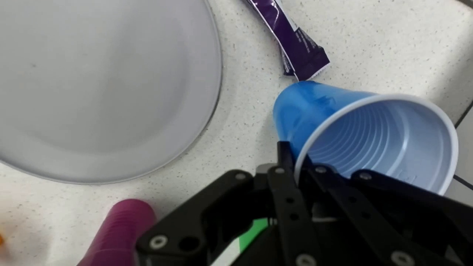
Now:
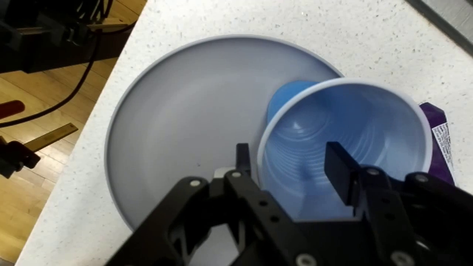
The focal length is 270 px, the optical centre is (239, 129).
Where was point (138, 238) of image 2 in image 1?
on the gripper
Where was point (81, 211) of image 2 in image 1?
out of view
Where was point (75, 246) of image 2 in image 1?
out of view
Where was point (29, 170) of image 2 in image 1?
out of view
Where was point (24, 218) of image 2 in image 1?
out of view
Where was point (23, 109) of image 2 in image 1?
out of view
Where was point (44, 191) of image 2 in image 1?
out of view
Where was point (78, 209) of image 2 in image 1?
out of view
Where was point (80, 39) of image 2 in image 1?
out of view
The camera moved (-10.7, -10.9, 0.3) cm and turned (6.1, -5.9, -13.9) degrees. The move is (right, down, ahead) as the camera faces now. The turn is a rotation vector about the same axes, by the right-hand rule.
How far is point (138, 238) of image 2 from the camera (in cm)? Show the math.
Match in image 1: it moves with the camera, so can't triangulate
Depth ≈ 8.5 cm
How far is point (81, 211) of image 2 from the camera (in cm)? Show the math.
Match in image 1: out of view, so can't triangulate
Depth ≈ 29.9 cm
